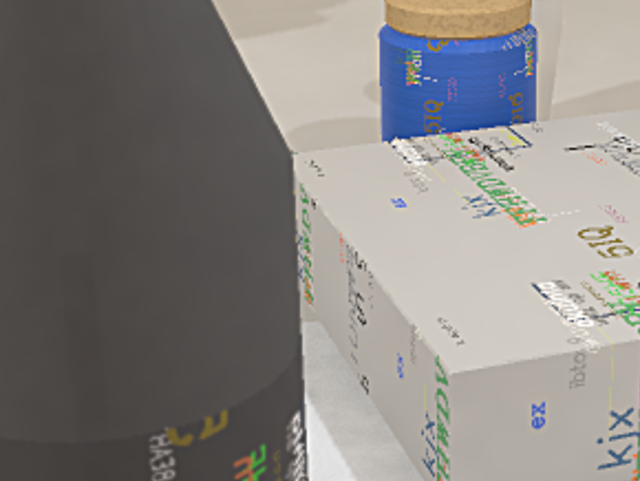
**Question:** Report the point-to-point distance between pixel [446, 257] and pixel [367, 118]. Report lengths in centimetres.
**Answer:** It's about 34.3 centimetres.

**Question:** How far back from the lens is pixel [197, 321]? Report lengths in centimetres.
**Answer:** It's about 26.1 centimetres away.

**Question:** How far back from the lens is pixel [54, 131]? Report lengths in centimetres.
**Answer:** Maybe 24.8 centimetres.

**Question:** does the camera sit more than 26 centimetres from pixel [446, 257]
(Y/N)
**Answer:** Y

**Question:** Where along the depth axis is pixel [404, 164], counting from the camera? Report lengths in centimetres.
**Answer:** Close to 65.2 centimetres.

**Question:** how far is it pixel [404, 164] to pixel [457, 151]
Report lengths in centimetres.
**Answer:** About 2.9 centimetres apart.

